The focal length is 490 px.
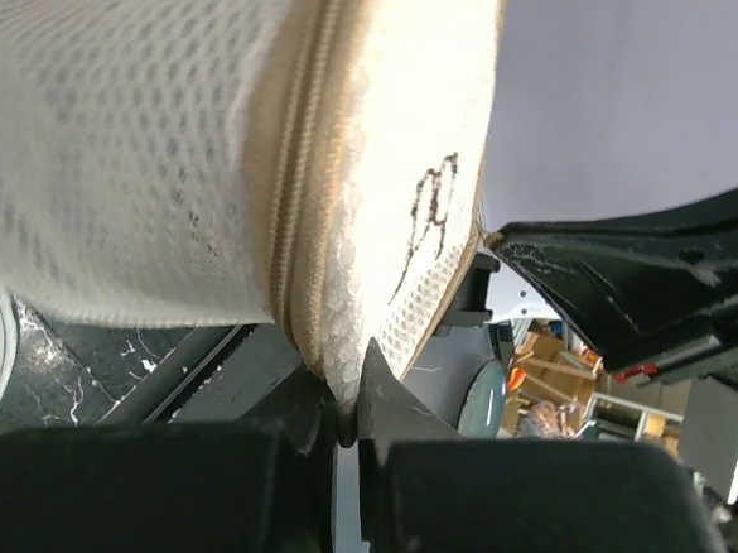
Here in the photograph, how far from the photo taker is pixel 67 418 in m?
0.313

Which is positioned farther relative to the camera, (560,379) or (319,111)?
(560,379)

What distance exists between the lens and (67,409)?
1.024ft

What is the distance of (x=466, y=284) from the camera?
44.6 cm

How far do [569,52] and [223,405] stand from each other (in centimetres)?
54.4

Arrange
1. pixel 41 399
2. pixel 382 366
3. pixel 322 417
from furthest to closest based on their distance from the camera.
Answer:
pixel 41 399, pixel 382 366, pixel 322 417

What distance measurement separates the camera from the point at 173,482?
3.1 cm

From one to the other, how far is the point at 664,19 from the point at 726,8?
5.1 centimetres

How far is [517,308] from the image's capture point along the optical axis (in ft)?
1.516

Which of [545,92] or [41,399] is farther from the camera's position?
[545,92]

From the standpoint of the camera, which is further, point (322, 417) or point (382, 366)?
point (382, 366)

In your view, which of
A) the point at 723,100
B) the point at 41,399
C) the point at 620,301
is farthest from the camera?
the point at 723,100

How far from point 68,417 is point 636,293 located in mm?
342

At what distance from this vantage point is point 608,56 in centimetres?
56.1

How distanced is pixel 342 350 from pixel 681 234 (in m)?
0.189

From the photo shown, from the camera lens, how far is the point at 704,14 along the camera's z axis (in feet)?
1.618

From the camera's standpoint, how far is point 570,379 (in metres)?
3.299

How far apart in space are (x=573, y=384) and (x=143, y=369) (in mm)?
3395

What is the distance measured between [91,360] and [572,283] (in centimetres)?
29.8

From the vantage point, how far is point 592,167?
659mm

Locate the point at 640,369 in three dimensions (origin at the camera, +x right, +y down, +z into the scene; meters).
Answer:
(0.129, 0.044, 0.236)

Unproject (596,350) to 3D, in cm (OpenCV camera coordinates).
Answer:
(11.3, 3.7, 24.7)

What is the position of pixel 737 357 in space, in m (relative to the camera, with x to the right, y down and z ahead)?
(0.162, 0.036, 0.217)
